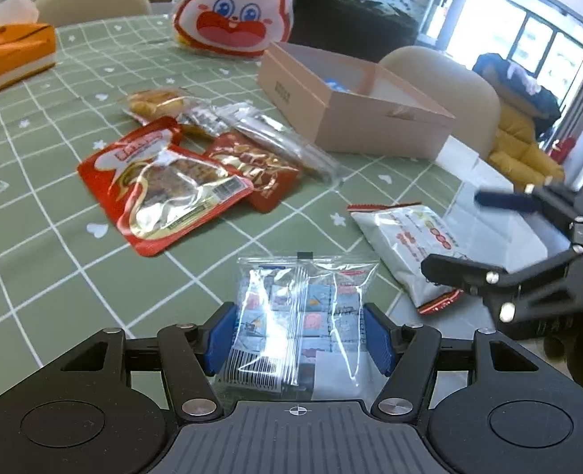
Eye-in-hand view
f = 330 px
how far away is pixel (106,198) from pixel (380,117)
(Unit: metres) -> 0.292 m.
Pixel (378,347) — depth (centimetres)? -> 11.3 cm.
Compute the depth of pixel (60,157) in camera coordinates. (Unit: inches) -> 9.6 in.
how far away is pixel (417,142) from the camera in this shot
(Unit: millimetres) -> 403 mm.
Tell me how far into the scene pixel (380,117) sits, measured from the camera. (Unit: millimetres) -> 353 mm.
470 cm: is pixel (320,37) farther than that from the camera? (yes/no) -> No.
